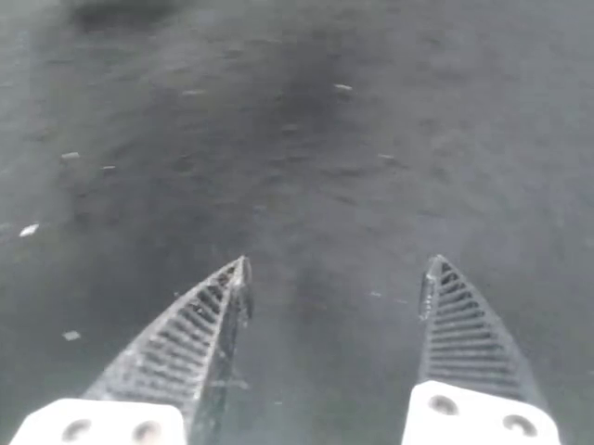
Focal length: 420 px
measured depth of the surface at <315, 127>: 16 centimeters
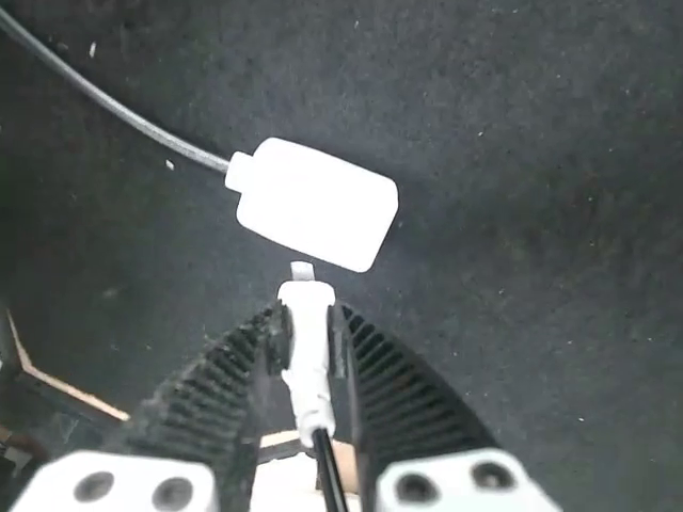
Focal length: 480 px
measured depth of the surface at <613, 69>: 15 centimeters
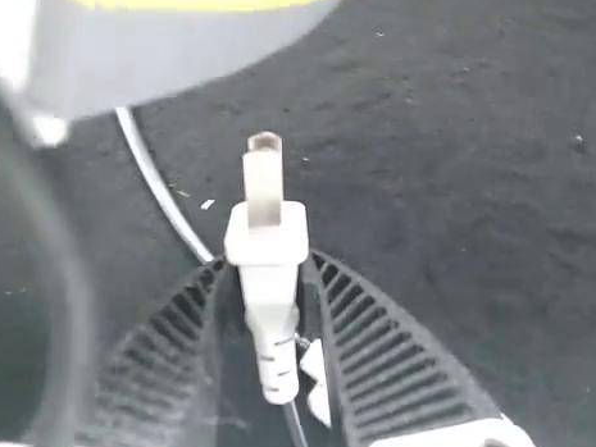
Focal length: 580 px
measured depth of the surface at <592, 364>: 18 centimeters
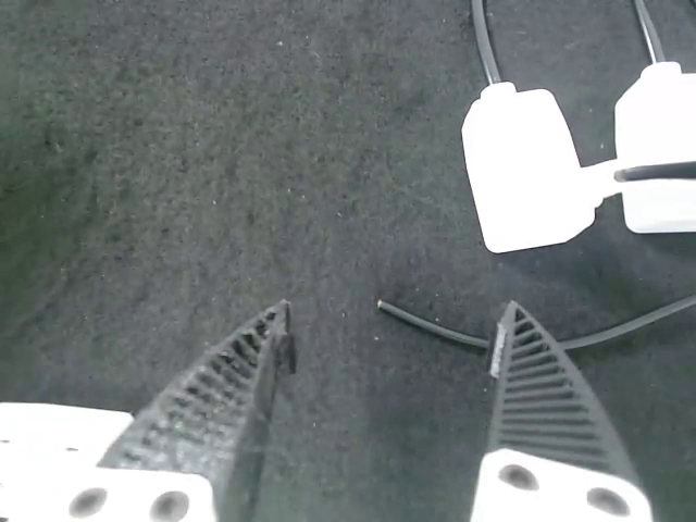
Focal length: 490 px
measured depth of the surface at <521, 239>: 16 centimeters
